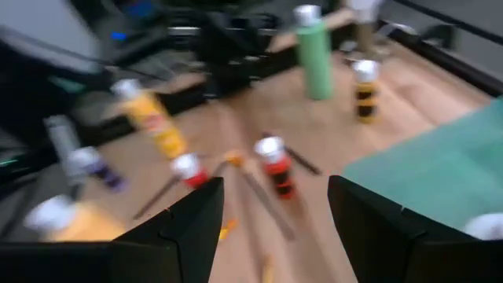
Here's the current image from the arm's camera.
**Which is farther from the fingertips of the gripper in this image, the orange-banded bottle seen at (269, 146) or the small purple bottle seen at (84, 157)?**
The small purple bottle.

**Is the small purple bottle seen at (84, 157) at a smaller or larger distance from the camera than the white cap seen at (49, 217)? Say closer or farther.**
Farther.

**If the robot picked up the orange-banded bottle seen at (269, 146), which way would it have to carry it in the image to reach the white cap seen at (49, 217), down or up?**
Down.

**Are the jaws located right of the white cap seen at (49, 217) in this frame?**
Yes.

